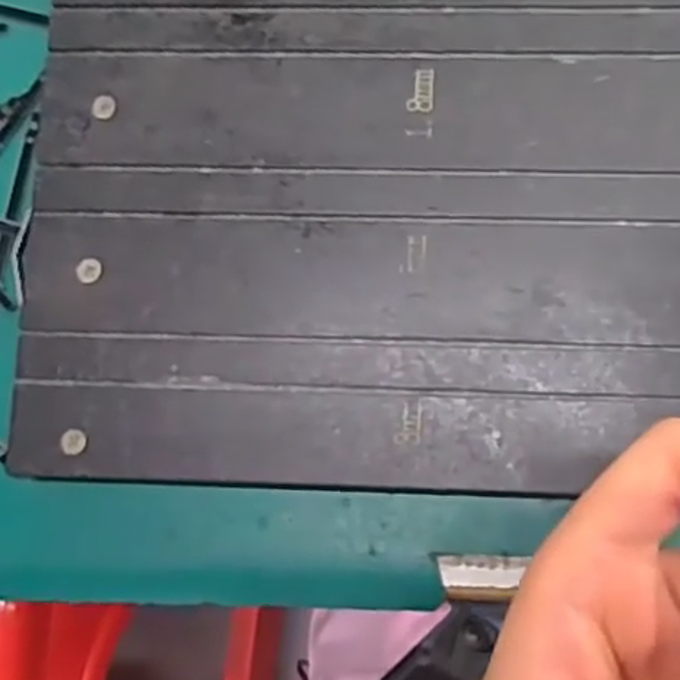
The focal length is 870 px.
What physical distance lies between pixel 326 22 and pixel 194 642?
87.0cm

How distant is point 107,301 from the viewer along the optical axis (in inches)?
11.11

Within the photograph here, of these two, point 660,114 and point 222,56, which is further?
point 222,56

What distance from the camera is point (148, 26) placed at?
0.293 metres

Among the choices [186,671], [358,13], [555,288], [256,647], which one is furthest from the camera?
[186,671]

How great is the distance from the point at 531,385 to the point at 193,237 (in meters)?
0.114

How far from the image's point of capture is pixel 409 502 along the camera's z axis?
0.872ft

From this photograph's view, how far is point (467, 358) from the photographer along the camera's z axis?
0.837 feet

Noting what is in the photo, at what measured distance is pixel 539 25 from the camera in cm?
26.6

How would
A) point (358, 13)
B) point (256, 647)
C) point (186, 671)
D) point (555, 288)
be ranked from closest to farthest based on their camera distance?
point (555, 288) < point (358, 13) < point (256, 647) < point (186, 671)

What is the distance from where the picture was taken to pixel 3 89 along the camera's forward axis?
0.316 meters

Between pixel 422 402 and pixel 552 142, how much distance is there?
89 mm

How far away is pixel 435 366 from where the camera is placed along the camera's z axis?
0.257 meters

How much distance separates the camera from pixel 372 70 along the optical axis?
0.897 ft

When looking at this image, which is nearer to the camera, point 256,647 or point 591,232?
point 591,232

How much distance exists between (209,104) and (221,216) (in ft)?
0.119

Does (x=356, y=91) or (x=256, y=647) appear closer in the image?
(x=356, y=91)

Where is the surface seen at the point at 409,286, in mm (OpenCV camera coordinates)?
(22, -16, 263)

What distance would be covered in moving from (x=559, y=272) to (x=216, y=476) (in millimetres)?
119

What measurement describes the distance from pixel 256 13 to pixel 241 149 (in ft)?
0.147

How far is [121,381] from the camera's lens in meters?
0.275

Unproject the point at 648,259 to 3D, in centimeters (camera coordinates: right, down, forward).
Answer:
(9.2, -2.4, 24.9)

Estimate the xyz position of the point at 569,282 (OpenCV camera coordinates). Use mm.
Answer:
(69, -17, 253)
